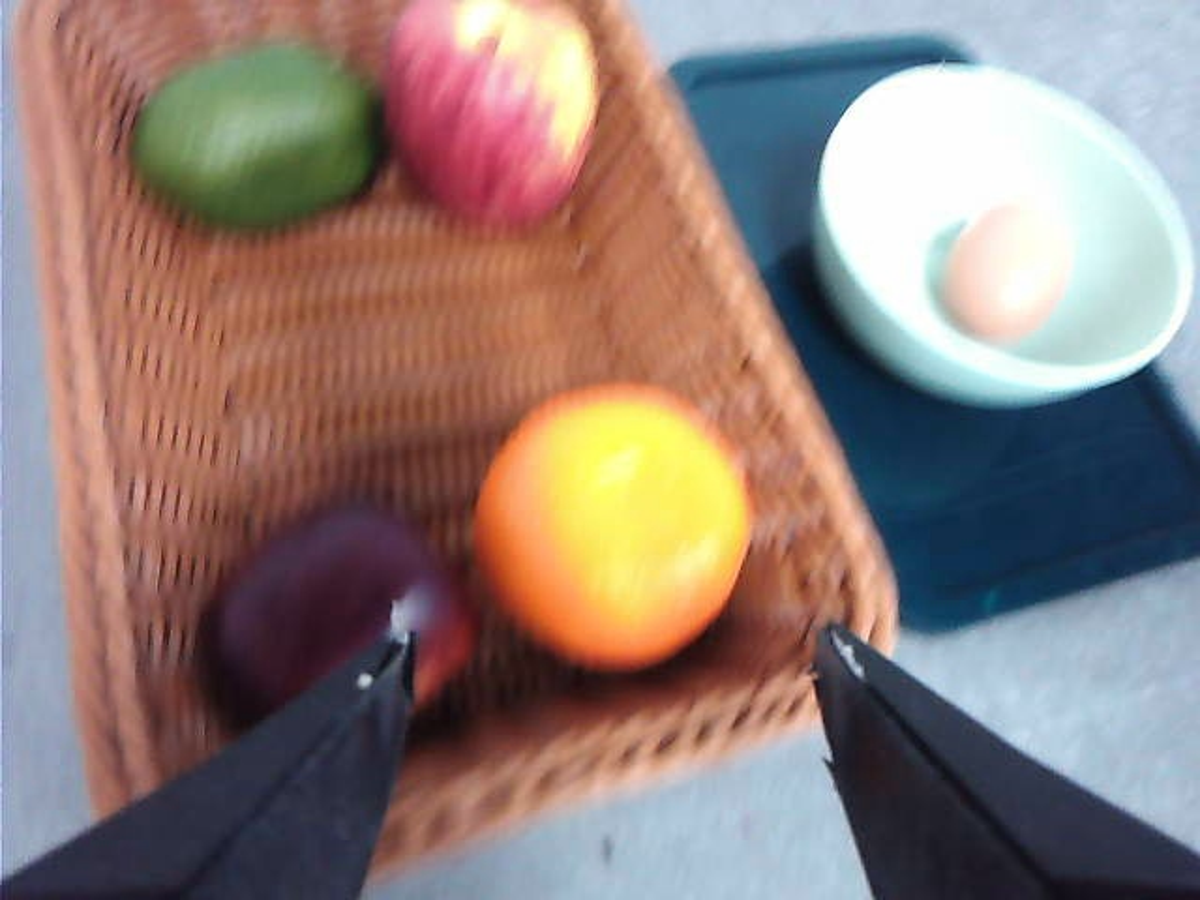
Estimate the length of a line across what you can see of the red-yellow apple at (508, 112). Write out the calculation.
Physical span: about 6.8 cm
Opposite edges: (387, 112), (595, 112)
Apparent span = 595 - 387 = 208 px
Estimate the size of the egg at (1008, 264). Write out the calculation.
Physical span: about 6.0 cm
Opposite edges: (984, 338), (1029, 204)
Apparent span = sqrt((1029 - 984)^2 + (338 - 204)^2) = 141 px
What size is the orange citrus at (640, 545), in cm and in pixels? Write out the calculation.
Physical span: about 7.4 cm
Opposite edges: (513, 435), (718, 614)
Apparent span = sqrt((718 - 513)^2 + (614 - 435)^2) = 272 px
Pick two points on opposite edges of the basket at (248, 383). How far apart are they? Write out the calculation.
Physical span: about 20.0 cm
Opposite edges: (57, 447), (804, 380)
Apparent span = sqrt((804 - 57)^2 + (447 - 380)^2) = 750 px
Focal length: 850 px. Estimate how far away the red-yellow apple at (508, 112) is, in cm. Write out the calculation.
Depth = focal length * physical span / apparent span = 850 * 6.8 / 208 = 27.8 cm
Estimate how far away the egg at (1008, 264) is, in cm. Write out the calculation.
Depth = focal length * physical span / apparent span = 850 * 6.0 / 141 = 36.2 cm
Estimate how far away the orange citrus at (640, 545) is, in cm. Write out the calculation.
Depth = focal length * physical span / apparent span = 850 * 7.4 / 272 = 23.1 cm
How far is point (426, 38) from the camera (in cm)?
26.5
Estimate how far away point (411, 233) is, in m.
0.315
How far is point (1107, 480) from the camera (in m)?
0.337
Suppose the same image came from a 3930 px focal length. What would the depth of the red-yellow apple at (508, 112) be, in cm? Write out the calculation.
Depth = focal length * physical span / apparent span = 3930 * 6.8 / 208 = 128.5 cm
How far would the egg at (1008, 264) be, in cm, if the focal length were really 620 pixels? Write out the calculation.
Depth = focal length * physical span / apparent span = 620 * 6.0 / 141 = 26.4 cm
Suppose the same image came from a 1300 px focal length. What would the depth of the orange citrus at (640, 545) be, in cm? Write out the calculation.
Depth = focal length * physical span / apparent span = 1300 * 7.4 / 272 = 35.4 cm
